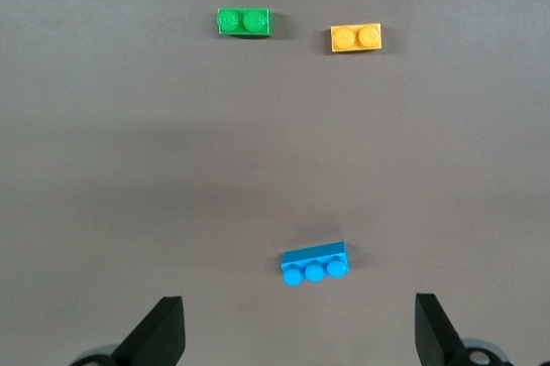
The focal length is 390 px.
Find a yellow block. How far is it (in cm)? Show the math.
Pixel: (357, 36)
Edge pixels: (331, 39), (381, 35)
Size in pixels = sqrt((381 - 331)**2 + (39 - 35)**2) = 50 px
Real size ~ 6.1 cm
Depth = focal length * real size / size in pixels = 390 * 6.1 / 50 = 47.6 cm
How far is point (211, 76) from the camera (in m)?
0.535
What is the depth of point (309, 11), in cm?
51.5
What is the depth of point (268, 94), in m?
0.540
